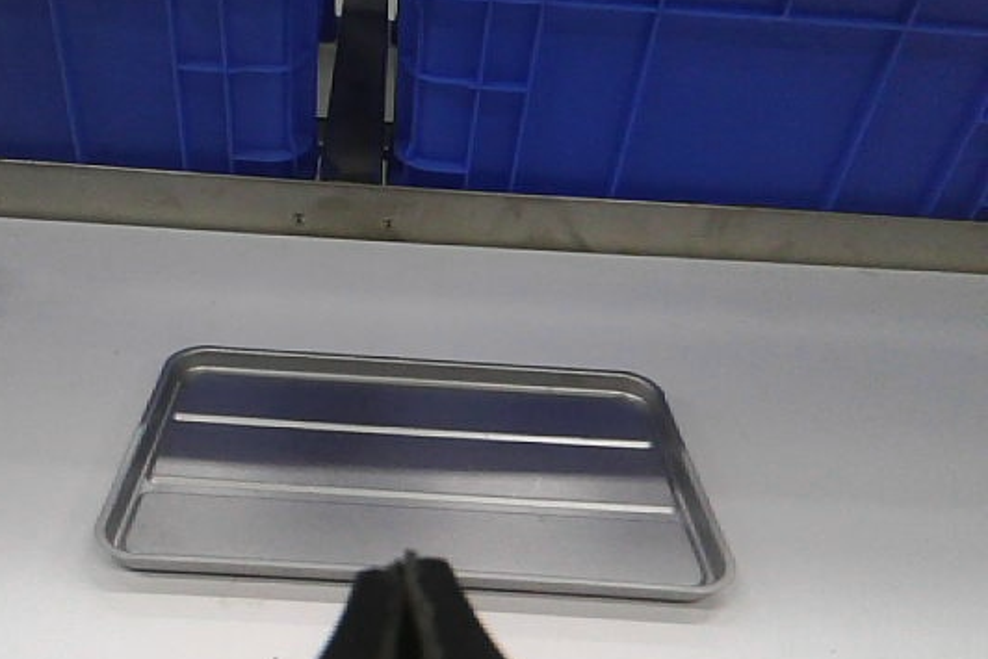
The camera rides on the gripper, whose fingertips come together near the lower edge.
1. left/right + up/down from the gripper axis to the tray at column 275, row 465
0.053 metres to the left, 0.097 metres down
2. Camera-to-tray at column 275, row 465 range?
about 0.387 metres
